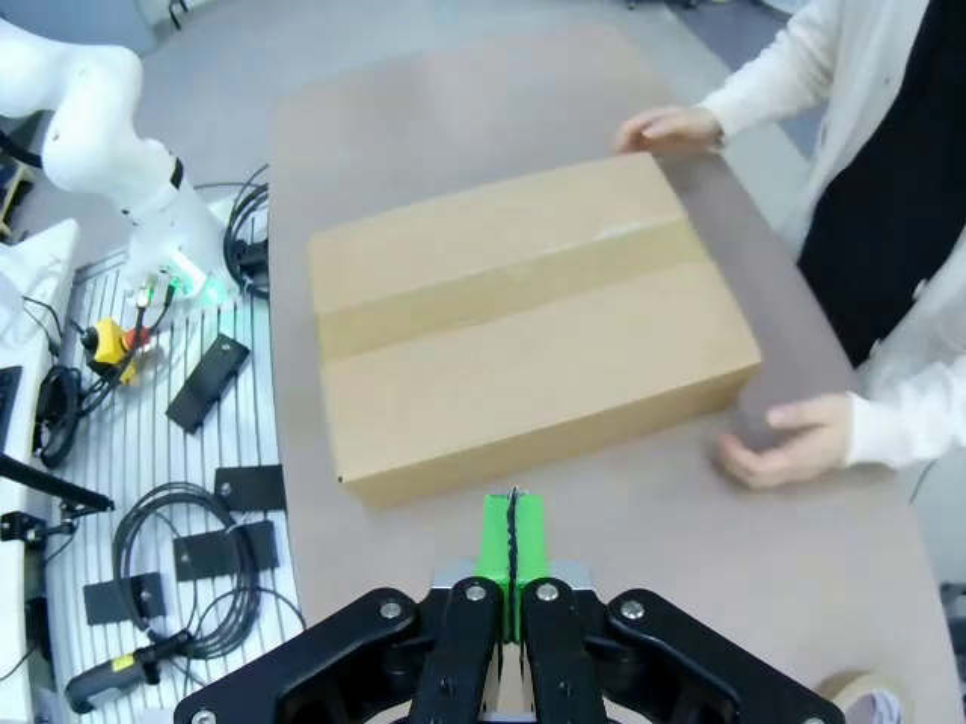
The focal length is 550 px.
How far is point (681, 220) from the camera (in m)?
0.464
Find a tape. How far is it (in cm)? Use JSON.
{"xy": [870, 697], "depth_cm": 32.7}
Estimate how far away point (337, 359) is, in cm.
43.4
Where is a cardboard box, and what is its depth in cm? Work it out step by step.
Pixel: (521, 323)
Edges: (323, 375), (718, 272)
Size in pixels = sqrt((718 - 323)^2 + (375 - 272)^2) = 408 px
Actual size ≈ 34.1 cm
Depth = focal length * actual size / size in pixels = 550 * 34.1 / 408 = 46.0 cm
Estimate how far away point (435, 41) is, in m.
2.257
